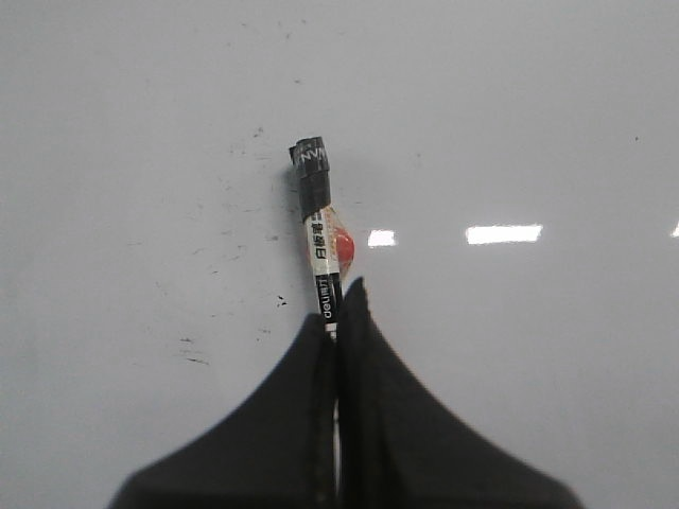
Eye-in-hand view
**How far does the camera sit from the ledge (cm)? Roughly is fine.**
This photo doesn't show any ledge.

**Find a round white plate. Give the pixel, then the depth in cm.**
I can't find the round white plate in this picture.

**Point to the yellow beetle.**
I can't tell, because I don't see any yellow beetle.

**Tell me how far into the scene the spot at pixel x=16, y=195 sits, measured from the camera. I need it in cm. Roughly is fine.**
Roughly 33 cm from the viewpoint.

**Where in the image can you see the marker?**
x=321, y=239

